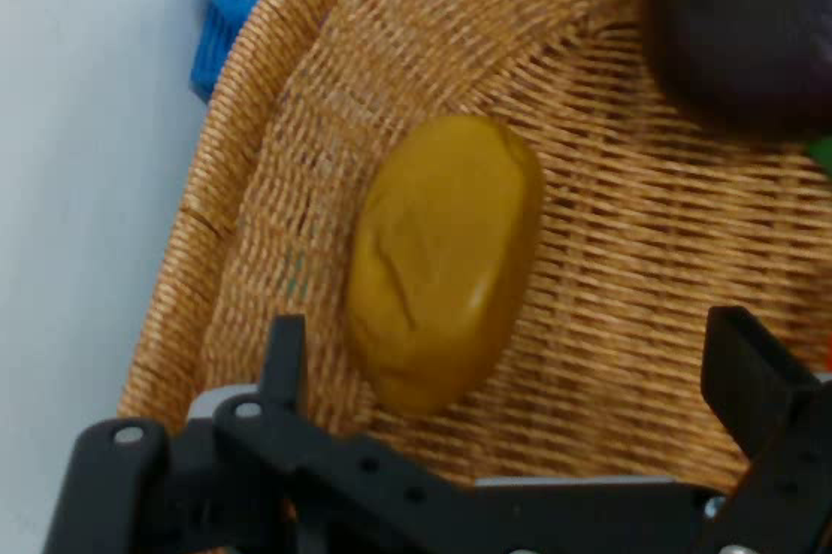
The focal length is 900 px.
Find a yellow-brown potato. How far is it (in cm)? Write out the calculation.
Position in the image: (447, 232)
Opposite edges: (400, 412), (478, 117)
Apparent size = √((478 − 400)² + (412 − 117)²) = 305 px
Actual size ≈ 9.0 cm
Depth = focal length × actual size ÷ apparent size = 900 × 9.0 ÷ 305 = 26.6 cm
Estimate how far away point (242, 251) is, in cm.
28.5
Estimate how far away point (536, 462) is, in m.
0.28
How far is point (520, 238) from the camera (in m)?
0.26
